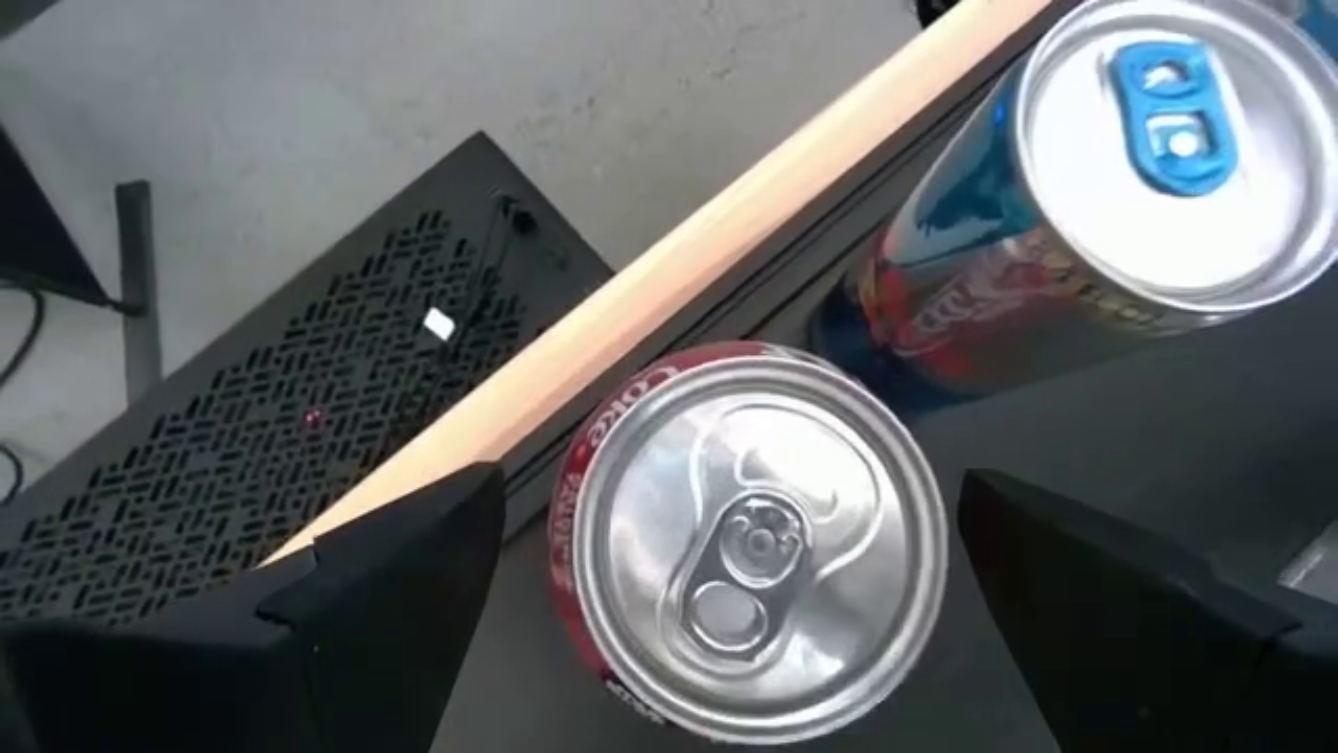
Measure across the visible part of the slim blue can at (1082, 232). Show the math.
Actual span ≈ 5.0 cm
Endpoints: (1027, 56), (1119, 351)
Span in the image = √((1119 - 1027)² + (351 - 56)²) = 309 px
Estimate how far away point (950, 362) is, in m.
0.149
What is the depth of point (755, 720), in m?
0.095
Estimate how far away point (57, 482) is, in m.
0.480
